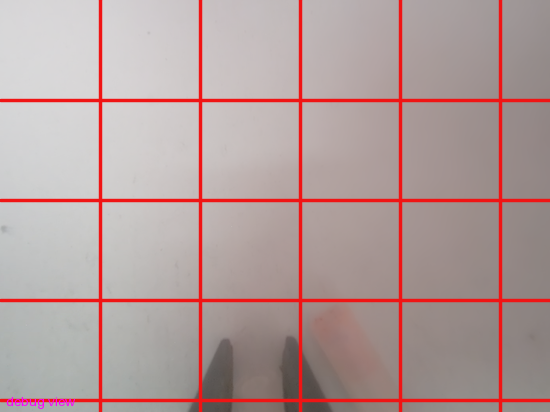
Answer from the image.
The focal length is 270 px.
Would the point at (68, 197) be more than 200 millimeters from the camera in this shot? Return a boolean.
false
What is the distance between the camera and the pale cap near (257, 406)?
approximately 96 millimeters
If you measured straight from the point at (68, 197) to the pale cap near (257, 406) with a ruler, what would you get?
approximately 106 millimeters
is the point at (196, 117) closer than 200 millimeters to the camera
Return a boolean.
true
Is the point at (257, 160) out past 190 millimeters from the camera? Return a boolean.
false
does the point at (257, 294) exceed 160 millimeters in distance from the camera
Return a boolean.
false
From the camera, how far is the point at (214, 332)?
approximately 99 millimeters
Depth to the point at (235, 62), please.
approximately 112 millimeters
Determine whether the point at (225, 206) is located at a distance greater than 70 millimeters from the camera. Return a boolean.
true
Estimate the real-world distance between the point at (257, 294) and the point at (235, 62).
approximately 91 millimeters
